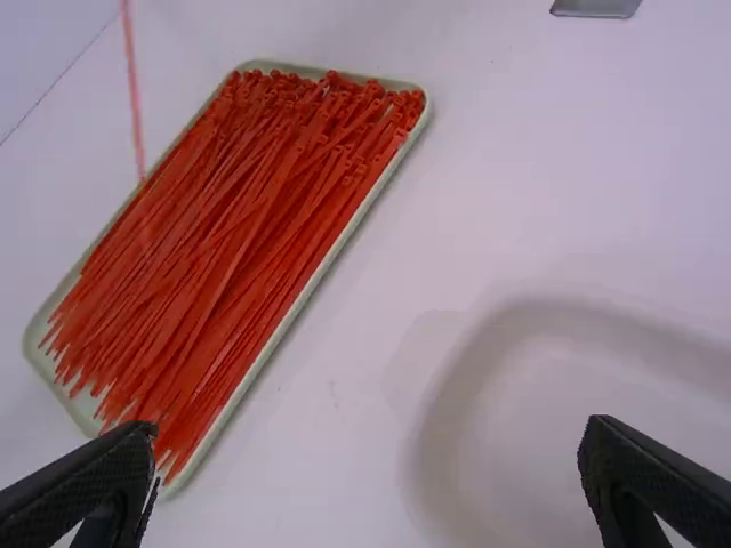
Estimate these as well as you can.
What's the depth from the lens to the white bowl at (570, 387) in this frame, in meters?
0.236 m.
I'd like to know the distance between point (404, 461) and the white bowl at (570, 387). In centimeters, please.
9.9 cm.
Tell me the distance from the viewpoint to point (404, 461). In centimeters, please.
25.3 cm.
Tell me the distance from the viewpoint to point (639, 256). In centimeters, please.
25.5 cm.
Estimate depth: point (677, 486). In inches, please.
2.6 in.
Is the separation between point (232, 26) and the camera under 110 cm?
Yes.
